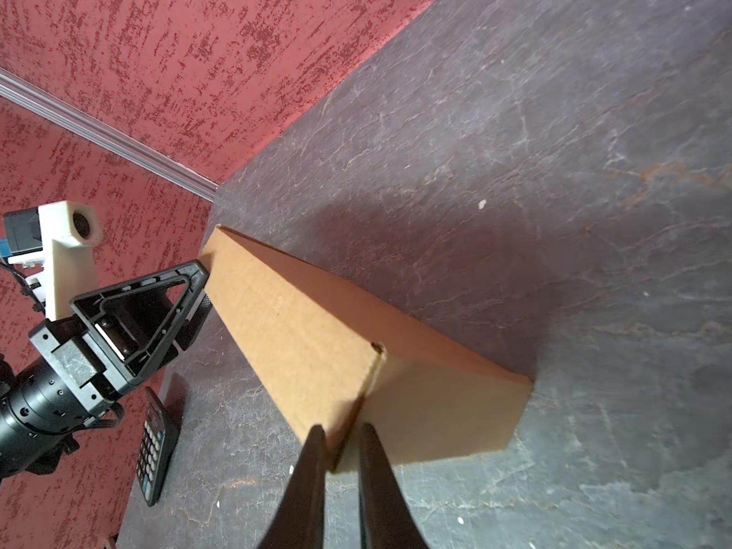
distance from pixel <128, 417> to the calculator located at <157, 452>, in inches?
8.3 inches
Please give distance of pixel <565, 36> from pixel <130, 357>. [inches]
15.0 inches
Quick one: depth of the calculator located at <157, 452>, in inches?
18.4 inches
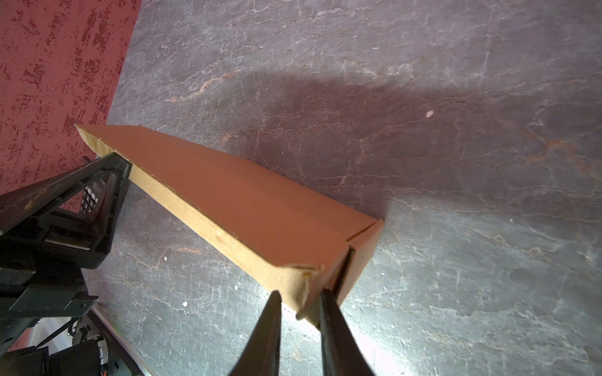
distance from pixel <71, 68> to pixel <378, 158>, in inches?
27.2 inches
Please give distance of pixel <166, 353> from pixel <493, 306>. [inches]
16.6 inches
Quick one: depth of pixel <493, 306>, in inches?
6.9 inches
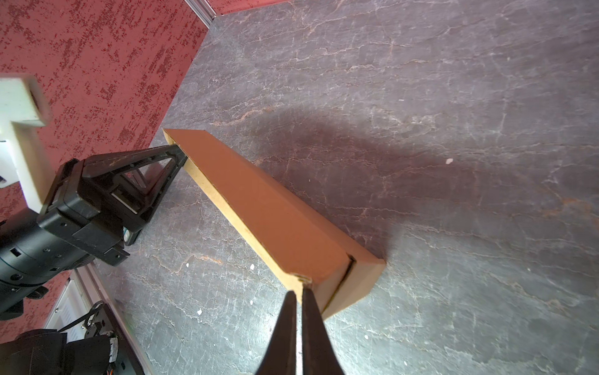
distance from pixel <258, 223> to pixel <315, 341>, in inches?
2.7 inches
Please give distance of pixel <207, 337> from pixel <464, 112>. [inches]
17.5 inches
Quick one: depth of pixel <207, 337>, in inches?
12.3 inches
